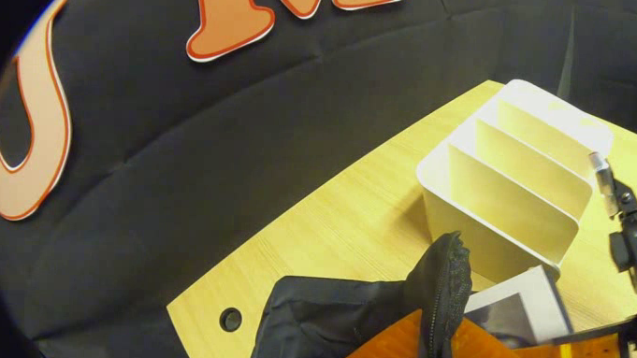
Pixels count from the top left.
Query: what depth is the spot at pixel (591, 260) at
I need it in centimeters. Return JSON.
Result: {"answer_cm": 33.5}
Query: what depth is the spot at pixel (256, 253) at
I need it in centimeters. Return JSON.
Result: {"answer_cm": 63.4}
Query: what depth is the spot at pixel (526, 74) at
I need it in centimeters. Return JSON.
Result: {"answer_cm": 90.1}
